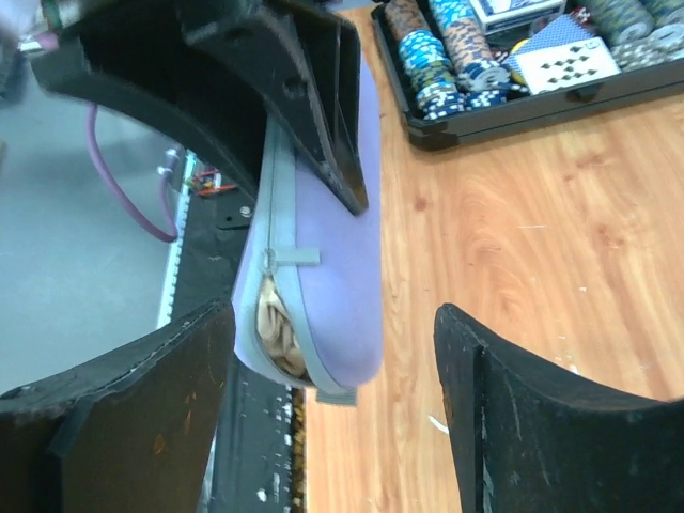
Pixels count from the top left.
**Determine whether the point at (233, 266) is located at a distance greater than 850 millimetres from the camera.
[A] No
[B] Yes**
[A]

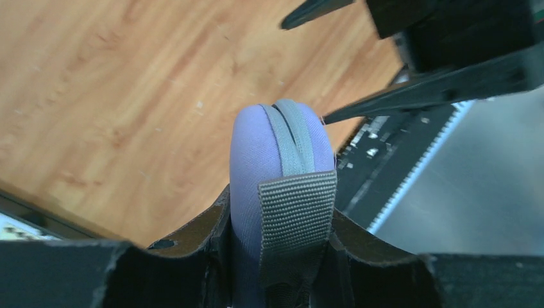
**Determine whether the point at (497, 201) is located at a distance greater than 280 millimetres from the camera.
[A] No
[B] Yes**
[B]

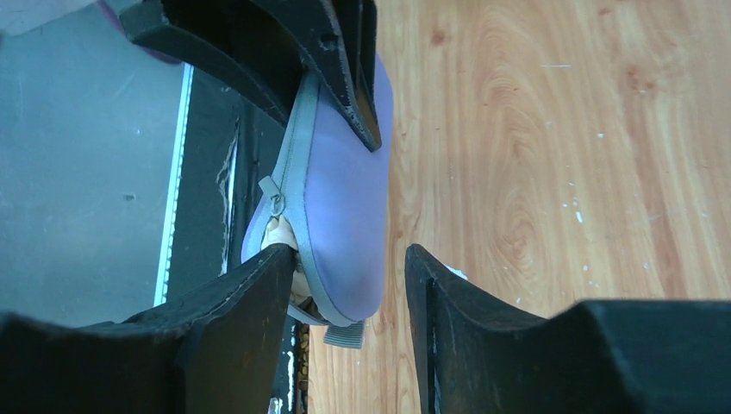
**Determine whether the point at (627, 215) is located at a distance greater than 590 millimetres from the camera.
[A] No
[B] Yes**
[A]

